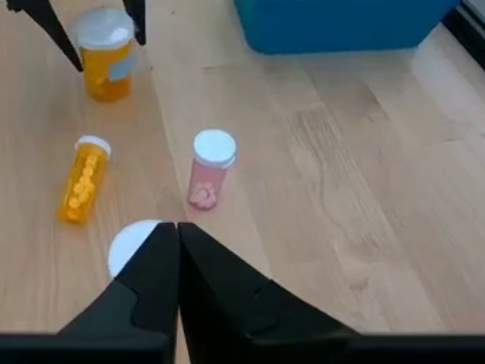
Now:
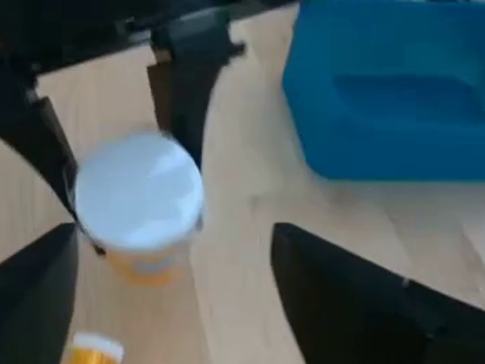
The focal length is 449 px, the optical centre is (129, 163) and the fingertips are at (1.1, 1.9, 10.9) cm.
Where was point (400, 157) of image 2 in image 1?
[312, 28]
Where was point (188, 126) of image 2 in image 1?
out of view
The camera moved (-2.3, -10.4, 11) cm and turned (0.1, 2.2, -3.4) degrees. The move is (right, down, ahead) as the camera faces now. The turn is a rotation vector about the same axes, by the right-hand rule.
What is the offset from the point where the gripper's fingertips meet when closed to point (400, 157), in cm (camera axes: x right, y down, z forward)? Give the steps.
Same point in image 1: (312, 28)
Lens distortion: small
Corrected for the turn = (312, 28) rotated by (-0.1, -2.2, 3.4) degrees = (300, 41)
Shift in y = 41 - 157 = -116 px
Pixels from centre = 41 - 163 = -122 px
Depth = (focal length * move down - pixels from centre * move ahead) / shift = (449 * (-10.4) - (-122) * 11) / (-116) = (-4669.6 - (-1342)) / (-116) = -3327.6 / (-116) = 28.7 cm
Right of the camera = (x - centre x) * depth / focal length = (400 - 129) * 28.7 / 449 = 17.3 cm
Down from the camera = (y - centre y) * depth / focal length = (157 - 163) * 28.7 / 449 = -0.4 cm
Offset = (right, down, depth) - fingertips = (17.3, -0.4, 28.7) - (1.1, 1.9, 10.9) = (16.2, -2.3, 17.8) cm
Between the fingers? no
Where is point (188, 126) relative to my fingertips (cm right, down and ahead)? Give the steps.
Same point in image 1: out of view, so can't triangulate
Estimated depth ~ 17.7 cm
Right of the camera = (x - centre x) * depth / focal length = (188 - 129) * 17.7 / 449 = 2.3 cm
Down from the camera = (y - centre y) * depth / focal length = (126 - 163) * 17.7 / 449 = -1.5 cm
Offset = (right, down, depth) - fingertips = (2.3, -1.5, 17.7) - (1.1, 1.9, 10.9) = (1.2, -3.4, 6.8) cm
Between the fingers? no
